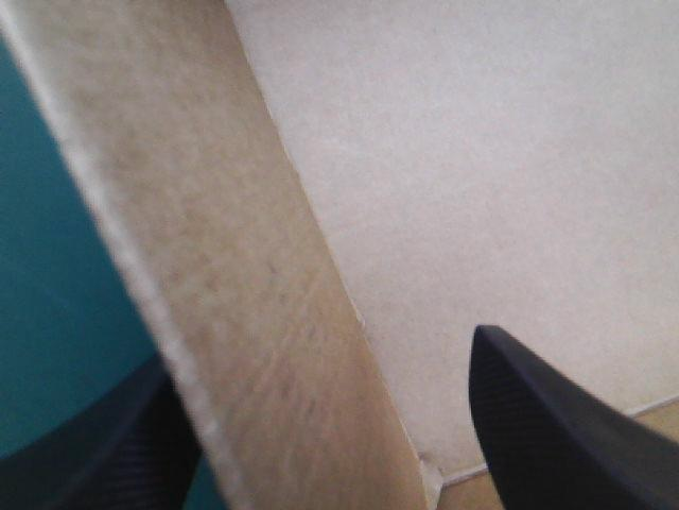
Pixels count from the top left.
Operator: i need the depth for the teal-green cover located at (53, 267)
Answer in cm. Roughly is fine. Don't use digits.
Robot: seventeen centimetres
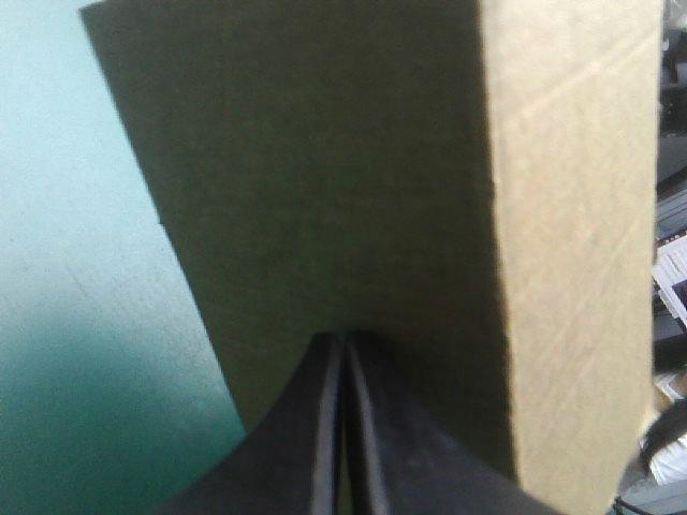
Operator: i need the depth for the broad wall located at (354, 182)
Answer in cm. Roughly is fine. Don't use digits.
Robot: ten centimetres
